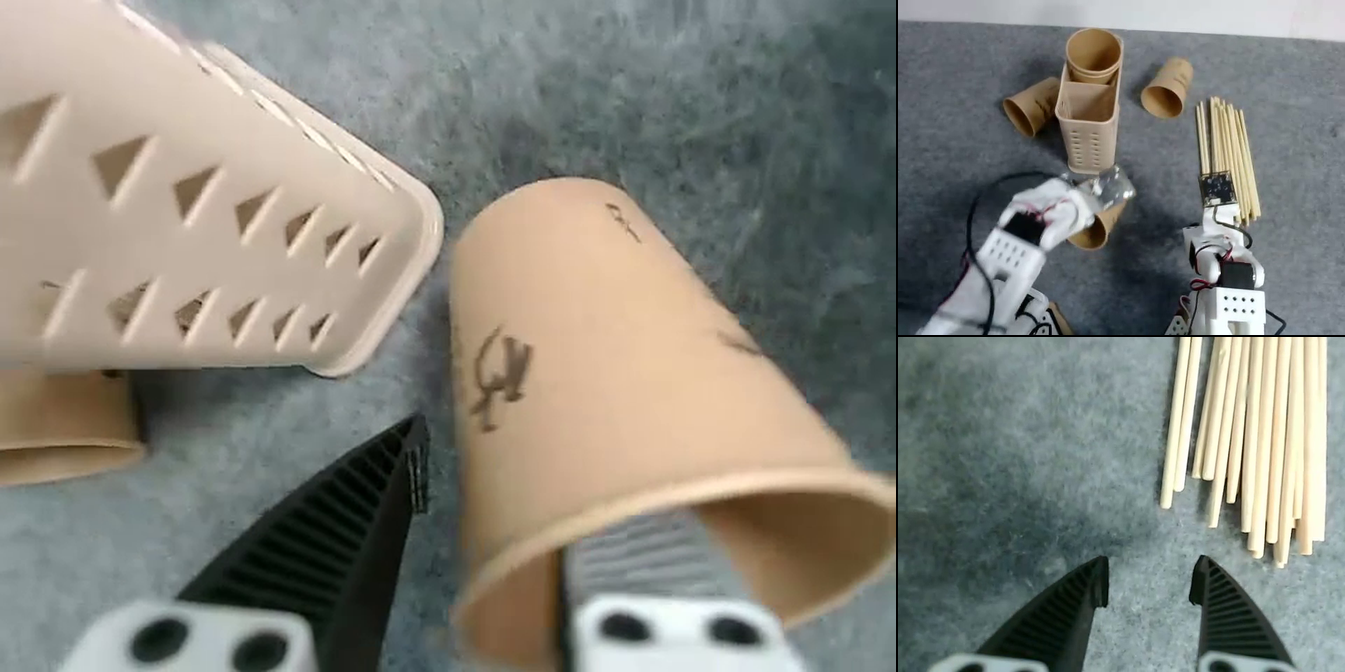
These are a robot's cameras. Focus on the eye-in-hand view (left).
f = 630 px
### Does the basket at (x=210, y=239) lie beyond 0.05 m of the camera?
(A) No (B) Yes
(B)

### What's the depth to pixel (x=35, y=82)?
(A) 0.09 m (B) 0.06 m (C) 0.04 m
(A)

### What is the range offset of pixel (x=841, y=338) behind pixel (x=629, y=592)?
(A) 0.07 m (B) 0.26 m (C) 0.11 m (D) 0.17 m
(A)

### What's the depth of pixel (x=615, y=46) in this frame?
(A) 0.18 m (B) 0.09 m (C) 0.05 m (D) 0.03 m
(A)

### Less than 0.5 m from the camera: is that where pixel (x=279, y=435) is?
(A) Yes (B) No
(A)

